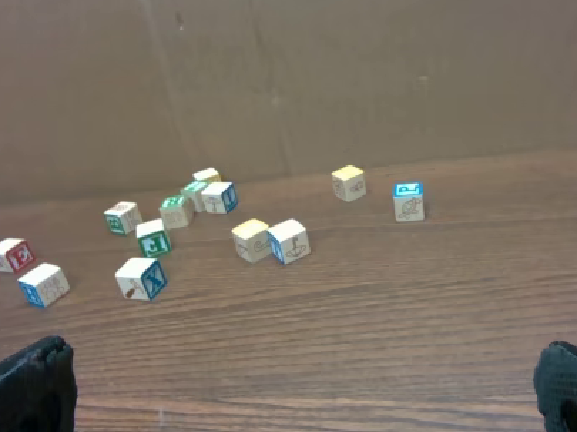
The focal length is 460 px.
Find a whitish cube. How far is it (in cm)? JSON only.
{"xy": [289, 245], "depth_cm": 45.2}
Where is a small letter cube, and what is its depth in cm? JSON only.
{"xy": [12, 257], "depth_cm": 53.5}
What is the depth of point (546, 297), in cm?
35.3
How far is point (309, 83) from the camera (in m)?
0.597
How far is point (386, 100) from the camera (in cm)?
59.3
